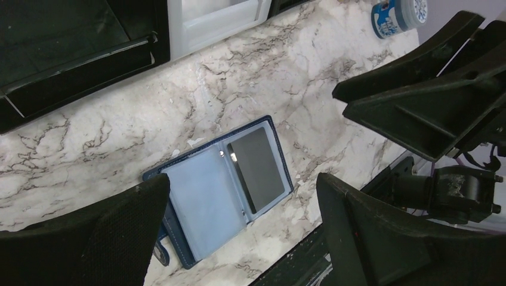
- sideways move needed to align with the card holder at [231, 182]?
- left by 1.7 centimetres
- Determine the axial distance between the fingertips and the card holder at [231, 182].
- 6.1 centimetres
